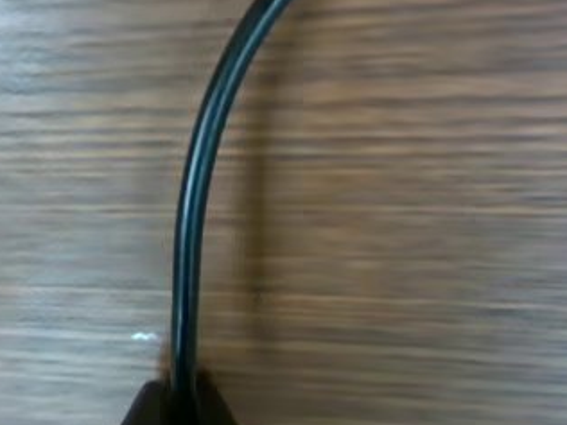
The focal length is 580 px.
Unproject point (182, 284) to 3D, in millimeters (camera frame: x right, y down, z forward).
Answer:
(-15, 10, 84)

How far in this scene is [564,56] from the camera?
0.239ft

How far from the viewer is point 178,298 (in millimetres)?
85

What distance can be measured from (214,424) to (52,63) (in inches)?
2.08

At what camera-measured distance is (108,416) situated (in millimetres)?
100

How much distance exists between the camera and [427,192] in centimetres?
8.0

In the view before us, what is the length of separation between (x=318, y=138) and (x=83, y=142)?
0.033m

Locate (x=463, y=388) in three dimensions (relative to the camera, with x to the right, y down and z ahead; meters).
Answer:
(0.026, 0.026, 0.092)

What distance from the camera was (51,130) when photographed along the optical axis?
0.079 meters

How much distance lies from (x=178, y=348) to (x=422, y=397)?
38 millimetres

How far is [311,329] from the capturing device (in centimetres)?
9.0

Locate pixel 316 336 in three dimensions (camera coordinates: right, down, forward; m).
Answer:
(0.005, 0.019, 0.090)

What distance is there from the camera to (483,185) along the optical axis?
8.0 cm

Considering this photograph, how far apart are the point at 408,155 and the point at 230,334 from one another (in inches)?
1.49

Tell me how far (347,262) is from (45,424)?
0.063 metres

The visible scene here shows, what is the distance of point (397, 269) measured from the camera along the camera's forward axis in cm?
8.5

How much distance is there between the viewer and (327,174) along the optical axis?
0.262 ft

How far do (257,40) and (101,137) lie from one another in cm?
2.6
